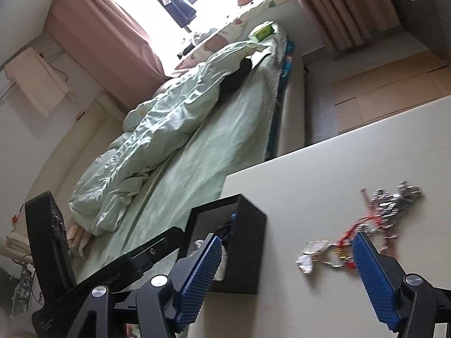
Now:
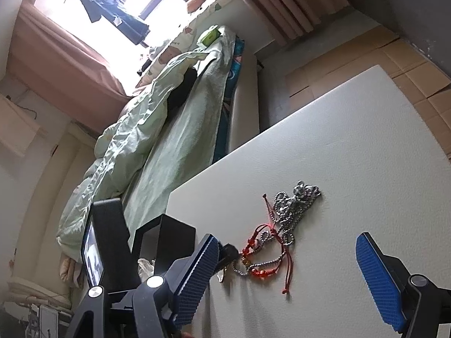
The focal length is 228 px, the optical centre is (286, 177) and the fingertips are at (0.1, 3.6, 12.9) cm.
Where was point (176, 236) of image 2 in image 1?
[250, 219]
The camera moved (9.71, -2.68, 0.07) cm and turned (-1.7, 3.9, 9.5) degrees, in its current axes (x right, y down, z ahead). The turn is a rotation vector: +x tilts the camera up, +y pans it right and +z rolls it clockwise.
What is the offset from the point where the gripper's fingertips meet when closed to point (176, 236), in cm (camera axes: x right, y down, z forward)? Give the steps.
In image 1: (250, 219)
Lens distortion: too large to triangulate
Depth ~ 28.3 cm
Right of the camera ~ -15.3 cm
Down from the camera ~ 8.2 cm
From the fingertips = (right, down, depth) - fingertips = (-15.3, 8.2, 28.3) - (0.1, 3.6, 12.9) = (-15.4, 4.6, 15.4) cm
Between the fingers? no
